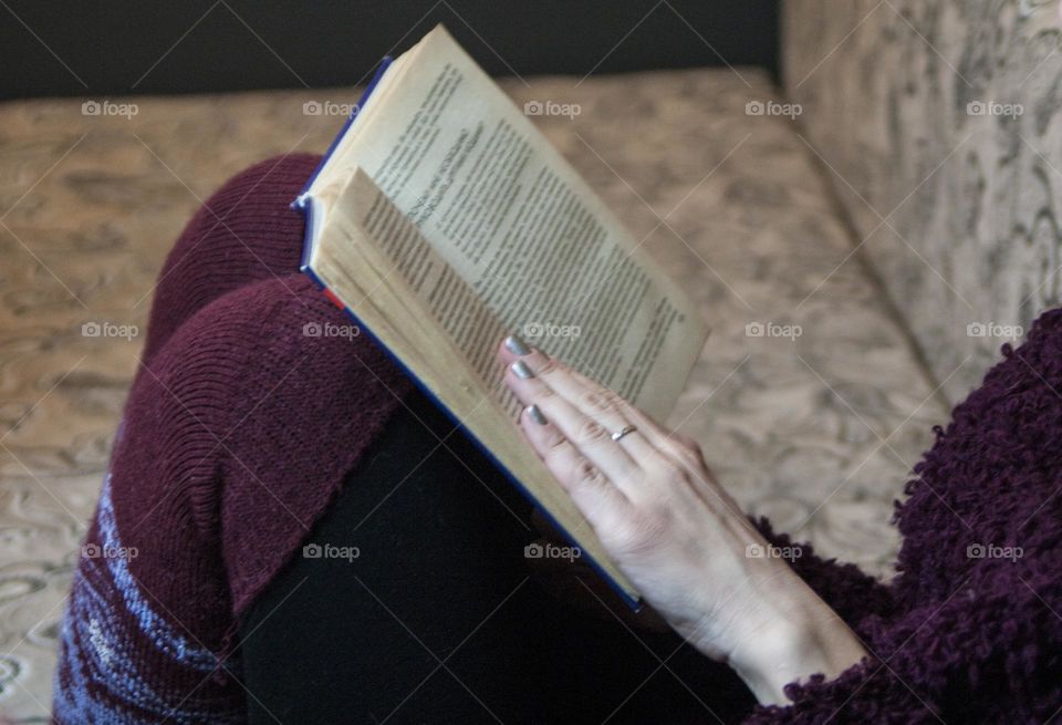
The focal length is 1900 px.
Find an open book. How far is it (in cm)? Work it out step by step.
Location: (486, 260)
Edge pixels: (366, 92), (636, 601)
Size in the image = sqrt((636 - 366)**2 + (601 - 92)**2) = 576 px
True size ~ 24.0 cm
Distance = focal length * true size / size in the image = 1900 * 24.0 / 576 = 79.2 cm
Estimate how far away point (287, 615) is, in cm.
72.3
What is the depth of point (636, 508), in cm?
73.2
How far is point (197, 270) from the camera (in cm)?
90.3
